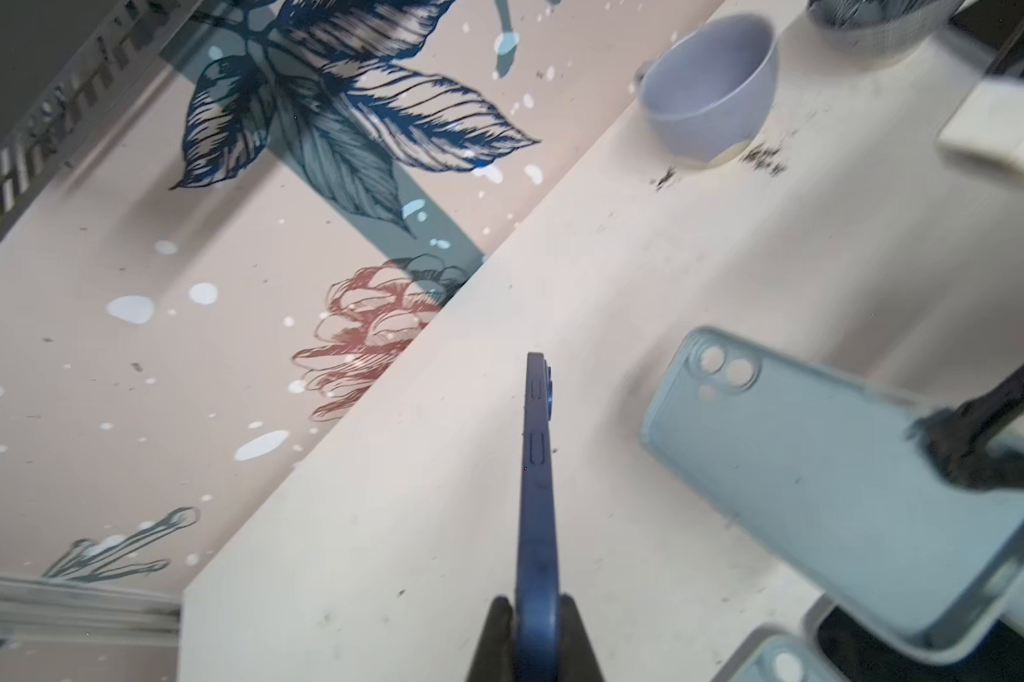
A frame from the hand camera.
Can the hand, opened 10 centimeters, get around the blue case at [789, 447]?
[A] Yes [B] No
[A]
please estimate depth for the blue case at [789, 447]
[A] 20 centimeters [B] 29 centimeters
[A]
